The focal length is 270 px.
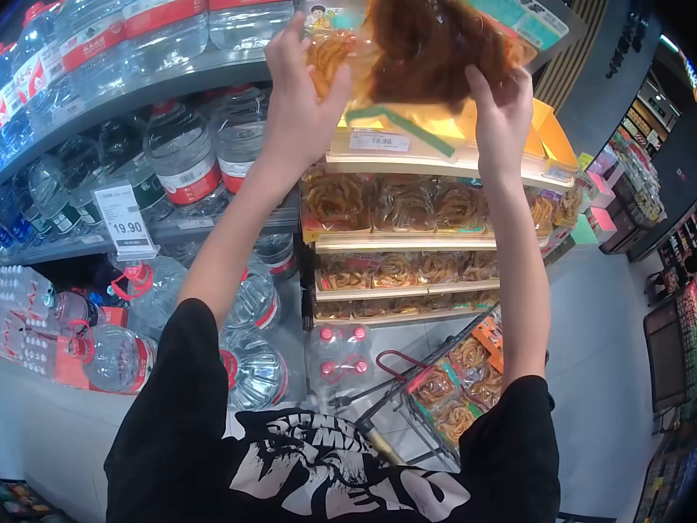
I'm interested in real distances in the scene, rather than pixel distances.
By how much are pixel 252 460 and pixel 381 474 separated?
0.172 meters

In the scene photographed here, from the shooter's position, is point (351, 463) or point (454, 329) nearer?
point (351, 463)

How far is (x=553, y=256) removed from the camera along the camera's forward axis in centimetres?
121.9

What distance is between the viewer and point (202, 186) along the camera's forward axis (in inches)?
20.97

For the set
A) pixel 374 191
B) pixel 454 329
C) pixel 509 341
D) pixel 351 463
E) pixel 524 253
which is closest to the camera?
pixel 524 253

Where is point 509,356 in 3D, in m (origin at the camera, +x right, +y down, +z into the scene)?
(0.207, 0.117, 0.282)

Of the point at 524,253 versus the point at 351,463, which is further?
the point at 351,463

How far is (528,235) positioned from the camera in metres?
0.228

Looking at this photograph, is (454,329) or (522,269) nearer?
(522,269)

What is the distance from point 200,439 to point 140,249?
575 mm

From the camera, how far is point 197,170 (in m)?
0.491

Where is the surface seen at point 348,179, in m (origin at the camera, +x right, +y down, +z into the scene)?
(0.001, -0.196, 0.626)

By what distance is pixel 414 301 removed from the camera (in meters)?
1.450

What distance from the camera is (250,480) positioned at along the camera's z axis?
0.170m

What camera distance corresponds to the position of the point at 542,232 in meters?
0.851

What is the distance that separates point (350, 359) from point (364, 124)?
1.088 m

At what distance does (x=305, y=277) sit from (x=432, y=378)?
0.868 meters

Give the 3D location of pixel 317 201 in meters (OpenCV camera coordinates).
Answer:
(-0.075, -0.149, 0.659)

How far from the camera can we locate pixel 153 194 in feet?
1.760

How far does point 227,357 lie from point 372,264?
61.8 cm

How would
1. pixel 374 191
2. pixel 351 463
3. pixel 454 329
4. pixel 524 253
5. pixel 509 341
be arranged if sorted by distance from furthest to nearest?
pixel 454 329 → pixel 374 191 → pixel 351 463 → pixel 509 341 → pixel 524 253

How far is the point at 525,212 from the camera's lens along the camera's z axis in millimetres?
220

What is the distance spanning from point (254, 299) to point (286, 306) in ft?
0.824
